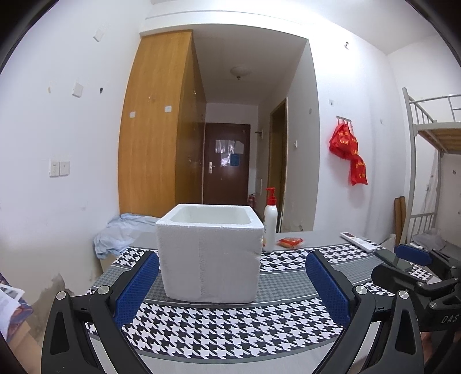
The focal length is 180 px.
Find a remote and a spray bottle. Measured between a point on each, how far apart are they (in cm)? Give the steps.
Remote: at (365, 246), depth ≈ 49.2 cm
Spray bottle: at (271, 213), depth ≈ 51.7 cm
Offset in the image plane ≈ 38.9 cm
Depth offset = 51.7 - 49.2 = 2.5 cm
Distance = √(offset in the image plane² + depth offset²) = √(38.9² + 2.5²) = 39.0 cm
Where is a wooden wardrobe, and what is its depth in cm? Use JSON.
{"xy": [162, 127], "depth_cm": 138.1}
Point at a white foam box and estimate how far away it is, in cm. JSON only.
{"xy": [210, 247], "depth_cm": 27.5}
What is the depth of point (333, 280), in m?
0.07
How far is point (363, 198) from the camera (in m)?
1.52
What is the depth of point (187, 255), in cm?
27.6
